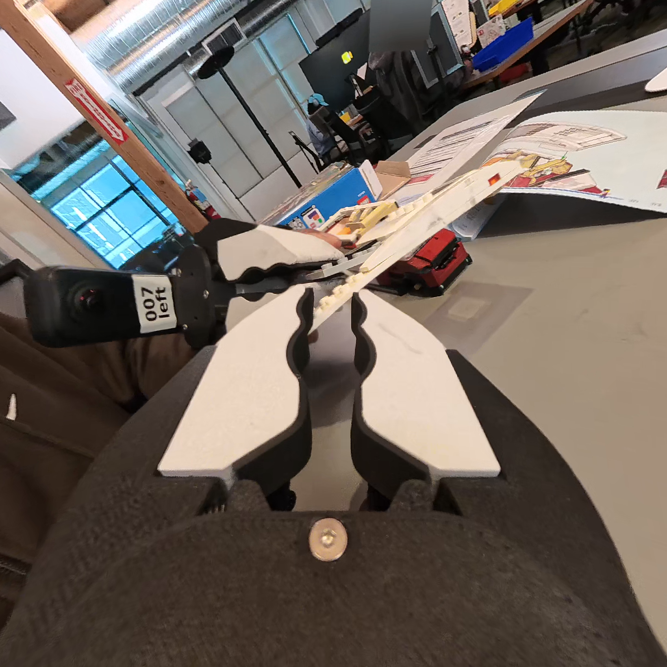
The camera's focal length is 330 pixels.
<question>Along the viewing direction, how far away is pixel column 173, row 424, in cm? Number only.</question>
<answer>7.4</answer>
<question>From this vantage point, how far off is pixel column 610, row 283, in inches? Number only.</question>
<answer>7.5</answer>
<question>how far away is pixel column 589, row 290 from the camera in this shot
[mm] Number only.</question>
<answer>196</answer>
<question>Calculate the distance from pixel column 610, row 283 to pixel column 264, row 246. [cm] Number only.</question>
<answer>20.3</answer>
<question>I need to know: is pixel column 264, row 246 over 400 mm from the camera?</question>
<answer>No</answer>
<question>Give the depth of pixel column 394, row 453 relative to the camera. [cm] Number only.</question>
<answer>6.8</answer>
